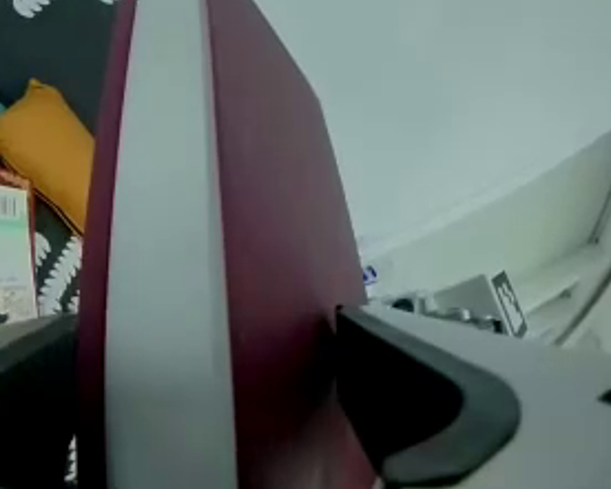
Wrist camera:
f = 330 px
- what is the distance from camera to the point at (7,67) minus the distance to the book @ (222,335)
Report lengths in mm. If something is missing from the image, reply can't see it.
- That's about 297mm.
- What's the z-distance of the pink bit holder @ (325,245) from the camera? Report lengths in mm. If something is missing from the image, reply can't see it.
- can't see it
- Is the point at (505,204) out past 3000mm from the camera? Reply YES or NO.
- NO
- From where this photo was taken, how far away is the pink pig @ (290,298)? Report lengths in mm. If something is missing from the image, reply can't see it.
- can't see it
